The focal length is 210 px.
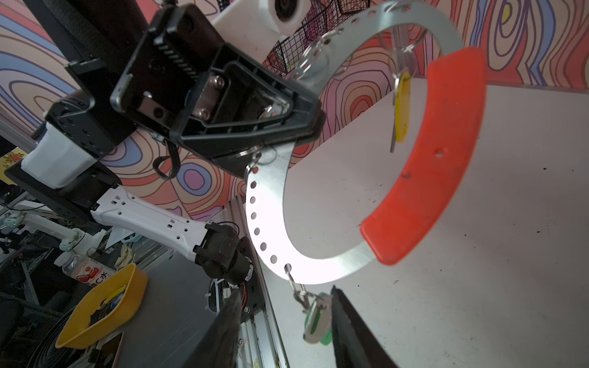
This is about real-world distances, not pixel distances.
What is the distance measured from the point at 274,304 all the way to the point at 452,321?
0.940 feet

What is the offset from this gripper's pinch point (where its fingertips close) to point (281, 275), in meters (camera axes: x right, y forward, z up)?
(0.001, -0.002, 0.012)

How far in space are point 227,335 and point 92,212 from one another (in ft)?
1.391

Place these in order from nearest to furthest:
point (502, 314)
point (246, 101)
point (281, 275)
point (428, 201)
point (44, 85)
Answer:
point (428, 201)
point (281, 275)
point (246, 101)
point (502, 314)
point (44, 85)

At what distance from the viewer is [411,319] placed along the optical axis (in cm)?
29.8

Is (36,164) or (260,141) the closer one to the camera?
(260,141)

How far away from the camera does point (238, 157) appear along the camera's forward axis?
12.6 centimetres

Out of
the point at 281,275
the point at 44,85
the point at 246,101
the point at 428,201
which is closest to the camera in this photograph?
the point at 428,201

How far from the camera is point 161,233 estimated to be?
39.1 centimetres

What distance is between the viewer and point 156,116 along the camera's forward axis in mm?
126

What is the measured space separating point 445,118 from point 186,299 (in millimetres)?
636

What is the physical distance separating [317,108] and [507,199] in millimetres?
429

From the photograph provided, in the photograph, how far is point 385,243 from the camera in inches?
2.86

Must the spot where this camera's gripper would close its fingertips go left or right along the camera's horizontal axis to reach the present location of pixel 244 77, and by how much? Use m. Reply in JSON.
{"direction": "left", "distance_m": 0.022}

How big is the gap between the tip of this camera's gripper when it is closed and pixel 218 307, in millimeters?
459

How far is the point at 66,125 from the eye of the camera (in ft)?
0.631

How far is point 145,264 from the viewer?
754mm

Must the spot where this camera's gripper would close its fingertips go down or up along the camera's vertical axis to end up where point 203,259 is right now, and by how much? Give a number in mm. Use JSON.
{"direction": "down", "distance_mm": 83}

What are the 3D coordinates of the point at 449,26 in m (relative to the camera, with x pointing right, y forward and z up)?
(0.069, 0.085, 0.061)

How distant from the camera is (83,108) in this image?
0.181 meters

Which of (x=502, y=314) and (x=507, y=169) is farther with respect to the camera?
(x=507, y=169)

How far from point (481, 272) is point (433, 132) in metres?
0.347

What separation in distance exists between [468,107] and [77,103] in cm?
27.0

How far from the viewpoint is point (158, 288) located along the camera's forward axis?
0.627m

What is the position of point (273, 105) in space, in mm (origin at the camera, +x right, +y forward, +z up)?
(-5, 120, 42)

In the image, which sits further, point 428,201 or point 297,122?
point 297,122

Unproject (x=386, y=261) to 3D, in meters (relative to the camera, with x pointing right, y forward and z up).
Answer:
(0.036, 0.071, -0.025)
